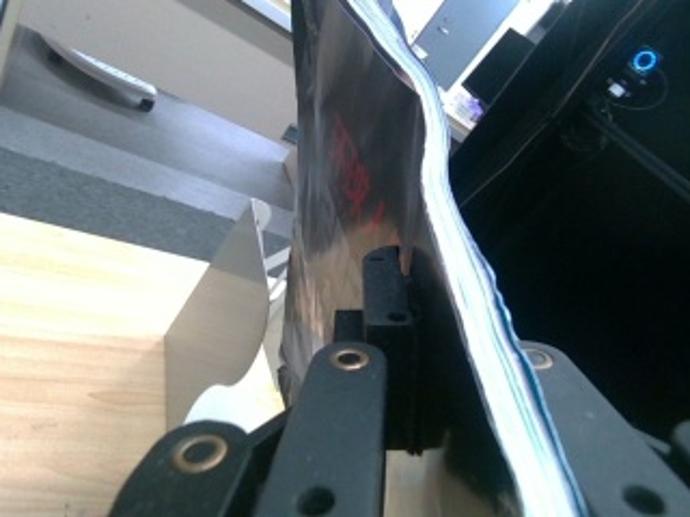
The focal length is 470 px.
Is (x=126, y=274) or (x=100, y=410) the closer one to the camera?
(x=100, y=410)

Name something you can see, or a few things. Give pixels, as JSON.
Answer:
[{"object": "magazine", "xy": [380, 171]}]

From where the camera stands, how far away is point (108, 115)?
180.7 cm

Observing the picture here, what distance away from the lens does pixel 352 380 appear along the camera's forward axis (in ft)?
0.22

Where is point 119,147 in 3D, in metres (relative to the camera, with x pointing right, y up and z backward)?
(-0.810, 0.401, -1.705)

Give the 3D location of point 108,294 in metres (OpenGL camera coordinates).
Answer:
(-0.217, -0.033, -0.437)

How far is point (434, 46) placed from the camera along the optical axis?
7.527 feet

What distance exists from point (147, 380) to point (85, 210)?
118.0 cm

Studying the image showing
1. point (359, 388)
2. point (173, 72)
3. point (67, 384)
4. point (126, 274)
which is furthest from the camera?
point (173, 72)

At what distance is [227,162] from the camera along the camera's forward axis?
2088 millimetres

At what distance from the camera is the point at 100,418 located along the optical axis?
0.35 meters

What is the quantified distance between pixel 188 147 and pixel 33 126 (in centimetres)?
58.4

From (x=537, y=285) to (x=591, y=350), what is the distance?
0.29 m

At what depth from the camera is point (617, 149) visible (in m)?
1.45

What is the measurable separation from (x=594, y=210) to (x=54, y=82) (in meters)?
1.96

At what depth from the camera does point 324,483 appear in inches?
2.00

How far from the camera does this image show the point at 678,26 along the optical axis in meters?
1.38

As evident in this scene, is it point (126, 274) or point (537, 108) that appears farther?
point (537, 108)
